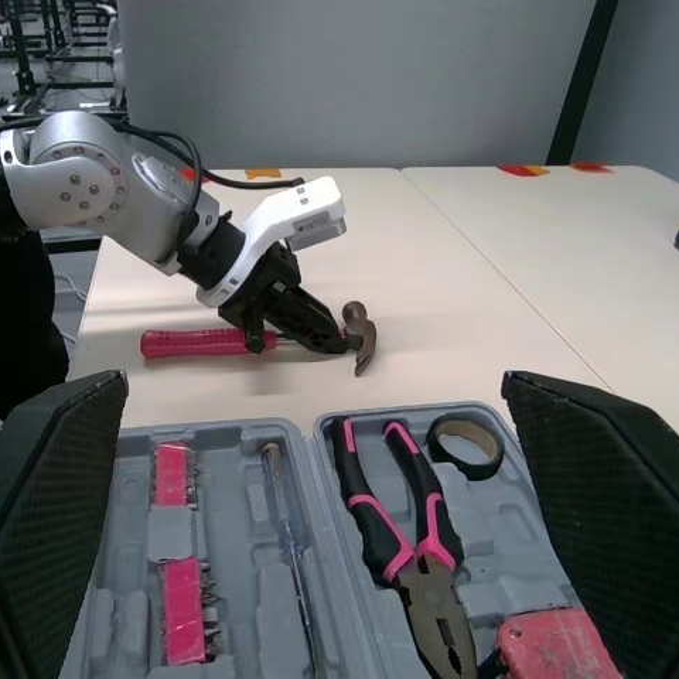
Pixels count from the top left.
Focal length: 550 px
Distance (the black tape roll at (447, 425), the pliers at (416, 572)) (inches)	4.2
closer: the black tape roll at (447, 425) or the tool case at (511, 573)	tool case
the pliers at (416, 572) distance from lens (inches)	10.0
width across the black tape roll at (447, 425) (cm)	4.2
